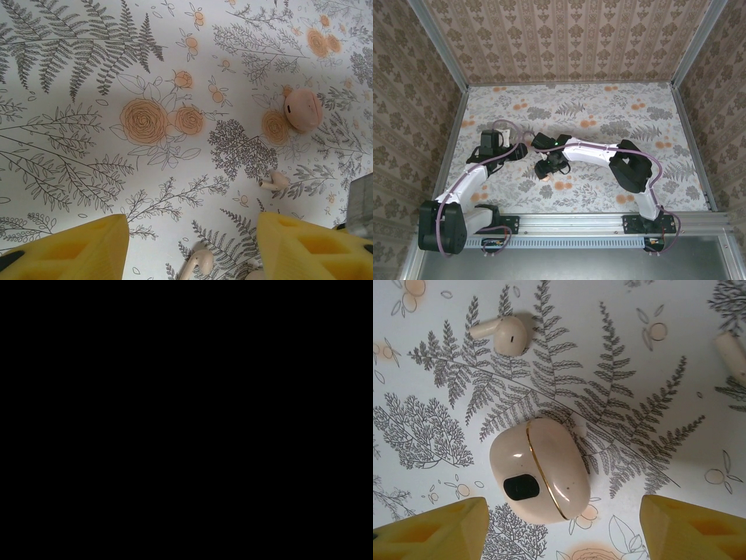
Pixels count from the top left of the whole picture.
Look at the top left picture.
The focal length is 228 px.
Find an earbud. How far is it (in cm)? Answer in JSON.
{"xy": [201, 262], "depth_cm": 17.3}
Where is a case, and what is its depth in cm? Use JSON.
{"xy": [303, 110], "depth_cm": 25.1}
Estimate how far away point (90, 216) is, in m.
0.157
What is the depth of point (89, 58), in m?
0.181
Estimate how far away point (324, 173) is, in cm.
27.2
